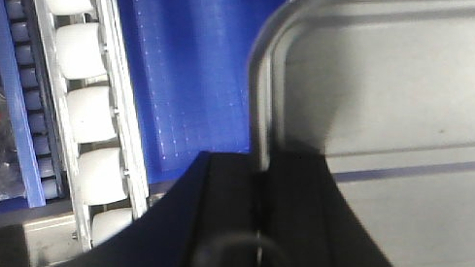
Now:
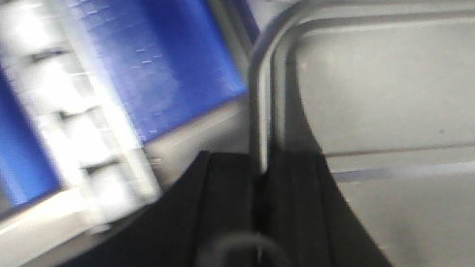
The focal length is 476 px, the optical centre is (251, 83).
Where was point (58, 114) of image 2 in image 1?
[68, 83]
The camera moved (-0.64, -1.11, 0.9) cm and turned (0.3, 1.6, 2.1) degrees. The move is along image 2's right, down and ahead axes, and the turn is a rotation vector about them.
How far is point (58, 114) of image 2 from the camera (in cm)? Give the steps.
Match in image 1: (68, 83)
Lens distortion: small
With the camera's turn undone = (68, 83) rotated by (-0.3, -1.6, -2.1) degrees = (53, 93)
Shift in y = 93 - 114 = -21 px
Pixels from centre = 93 - 83 = 10 px
Depth = (focal length · move down - pixels from centre · move ahead) / shift = (476 · (-1.11) - 10 · 0.9) / (-21) = (-528.36 - 9) / (-21) = -537.36 / (-21) = 25.6 cm
